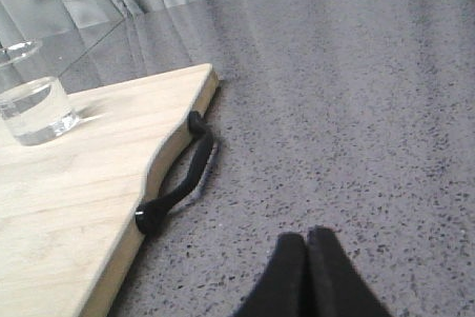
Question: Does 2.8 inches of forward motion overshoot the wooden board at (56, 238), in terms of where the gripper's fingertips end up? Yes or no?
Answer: no

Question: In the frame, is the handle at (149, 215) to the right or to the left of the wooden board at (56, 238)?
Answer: right

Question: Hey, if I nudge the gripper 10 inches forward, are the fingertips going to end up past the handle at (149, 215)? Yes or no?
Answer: yes

